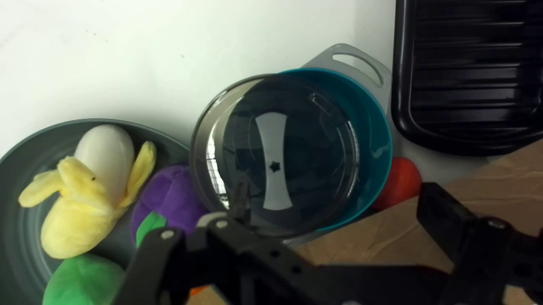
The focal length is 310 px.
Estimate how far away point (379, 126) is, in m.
0.21
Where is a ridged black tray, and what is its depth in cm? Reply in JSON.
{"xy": [470, 74], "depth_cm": 27.2}
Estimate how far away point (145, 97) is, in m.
0.29
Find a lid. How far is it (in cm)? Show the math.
Position in the image: (275, 156)
Edge pixels: (200, 118), (352, 191)
Size in the image = sqrt((352 - 200)^2 + (191 - 118)^2) = 169 px
True size ≈ 11.0 cm
Depth = focal length * true size / size in the image = 310 * 11.0 / 169 = 20.2 cm
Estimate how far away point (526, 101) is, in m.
0.27
